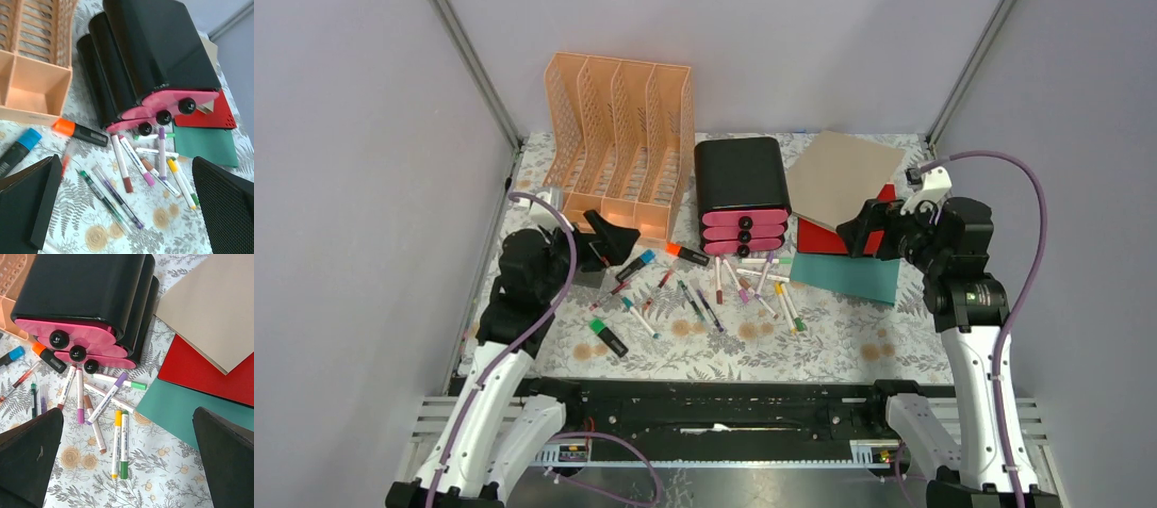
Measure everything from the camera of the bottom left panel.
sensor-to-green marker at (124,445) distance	41.8 centimeters
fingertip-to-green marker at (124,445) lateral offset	0.8 centimeters left
